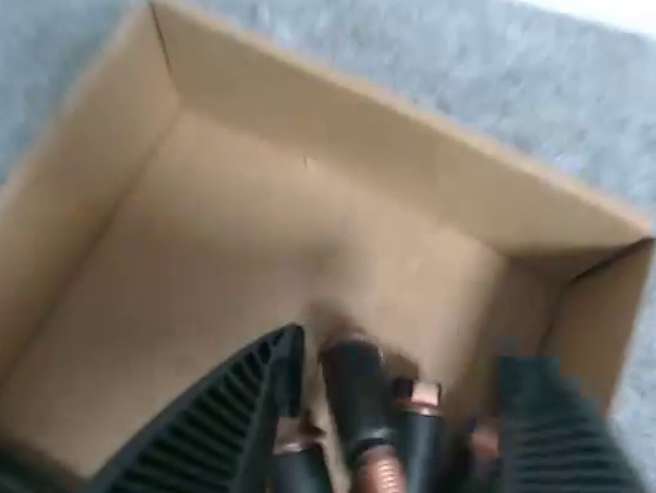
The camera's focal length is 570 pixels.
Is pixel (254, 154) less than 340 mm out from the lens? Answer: yes
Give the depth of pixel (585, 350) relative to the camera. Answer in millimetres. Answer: The camera is 159 mm from pixel (585, 350).
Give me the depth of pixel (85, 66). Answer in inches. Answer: It's 7.9 in away.
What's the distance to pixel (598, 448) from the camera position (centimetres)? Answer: 8.7 cm, roughly.
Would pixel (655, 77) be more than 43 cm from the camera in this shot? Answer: no
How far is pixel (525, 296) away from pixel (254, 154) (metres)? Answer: About 0.102 m, straight-line.
